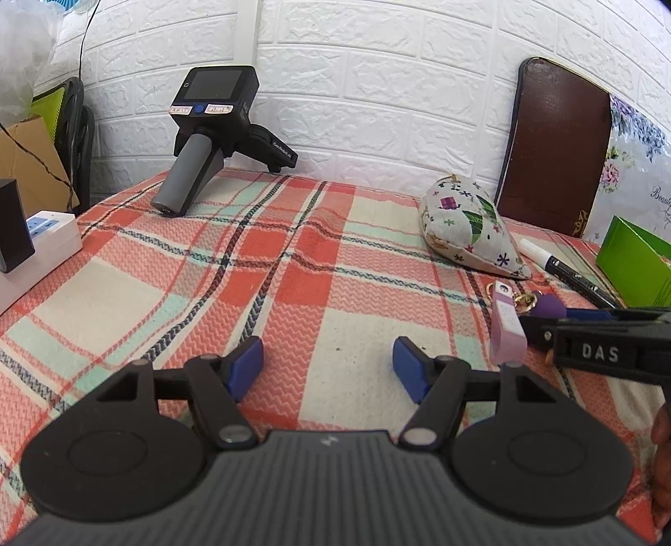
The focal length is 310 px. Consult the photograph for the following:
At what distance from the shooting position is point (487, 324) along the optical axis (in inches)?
7.15

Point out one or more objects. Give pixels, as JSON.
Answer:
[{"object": "white power strip", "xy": [38, 248]}]

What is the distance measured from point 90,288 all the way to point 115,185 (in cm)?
40.9

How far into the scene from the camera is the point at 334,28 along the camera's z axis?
0.313 meters

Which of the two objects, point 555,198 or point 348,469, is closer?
point 348,469

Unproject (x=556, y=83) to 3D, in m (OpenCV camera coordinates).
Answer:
(0.311, -0.254, 0.281)

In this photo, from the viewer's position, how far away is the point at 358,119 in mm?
374

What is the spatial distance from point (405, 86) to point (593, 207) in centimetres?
34.0

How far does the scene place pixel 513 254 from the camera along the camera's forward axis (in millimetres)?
227

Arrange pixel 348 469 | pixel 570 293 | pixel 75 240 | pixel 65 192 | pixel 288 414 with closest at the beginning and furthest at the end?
1. pixel 348 469
2. pixel 288 414
3. pixel 75 240
4. pixel 570 293
5. pixel 65 192

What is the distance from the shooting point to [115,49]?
332mm

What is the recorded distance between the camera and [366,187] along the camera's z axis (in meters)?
0.383

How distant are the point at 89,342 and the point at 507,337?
0.762ft

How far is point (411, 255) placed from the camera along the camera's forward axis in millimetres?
244

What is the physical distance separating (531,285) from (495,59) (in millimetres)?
303

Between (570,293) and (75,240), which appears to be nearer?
(75,240)

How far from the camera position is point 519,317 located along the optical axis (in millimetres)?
176

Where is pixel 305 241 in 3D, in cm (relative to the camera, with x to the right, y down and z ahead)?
(-1.7, -2.2, 23.0)
